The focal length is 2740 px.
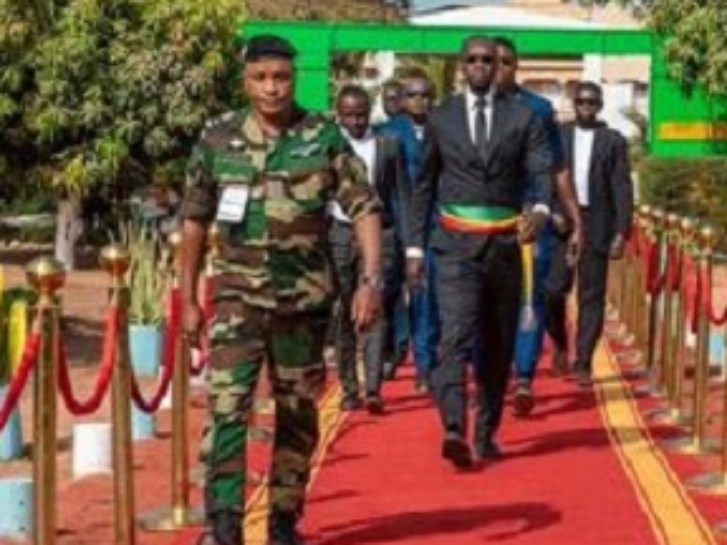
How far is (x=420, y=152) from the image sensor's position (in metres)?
14.1

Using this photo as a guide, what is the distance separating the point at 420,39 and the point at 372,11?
1262cm

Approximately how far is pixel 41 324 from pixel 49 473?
474mm

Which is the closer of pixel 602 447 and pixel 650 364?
pixel 602 447

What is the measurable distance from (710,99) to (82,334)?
1818cm

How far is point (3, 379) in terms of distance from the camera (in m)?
15.8

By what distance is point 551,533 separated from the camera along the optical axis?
10776 millimetres

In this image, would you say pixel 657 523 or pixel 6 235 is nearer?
pixel 657 523

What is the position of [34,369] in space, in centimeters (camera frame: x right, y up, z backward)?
(-103, -30, -860)

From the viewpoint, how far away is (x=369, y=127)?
50.6 ft

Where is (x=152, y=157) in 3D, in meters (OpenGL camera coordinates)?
(-2.55, 1.39, -33.26)

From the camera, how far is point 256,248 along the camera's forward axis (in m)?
9.75

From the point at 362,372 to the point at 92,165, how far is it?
655 inches

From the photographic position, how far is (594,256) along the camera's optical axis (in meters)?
16.2

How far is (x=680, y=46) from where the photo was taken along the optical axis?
38574mm

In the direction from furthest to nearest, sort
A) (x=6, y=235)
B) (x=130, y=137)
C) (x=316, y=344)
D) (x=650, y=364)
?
(x=6, y=235) → (x=130, y=137) → (x=650, y=364) → (x=316, y=344)

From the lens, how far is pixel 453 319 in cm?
1290

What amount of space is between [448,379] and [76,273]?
2211 cm

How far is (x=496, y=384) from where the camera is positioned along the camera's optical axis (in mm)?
13049

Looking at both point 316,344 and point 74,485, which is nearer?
point 316,344

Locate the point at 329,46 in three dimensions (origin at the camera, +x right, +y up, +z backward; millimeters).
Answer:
(-537, 3565, -43207)

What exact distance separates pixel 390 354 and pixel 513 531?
607 cm

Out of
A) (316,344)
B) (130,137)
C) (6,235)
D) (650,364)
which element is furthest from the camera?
(6,235)
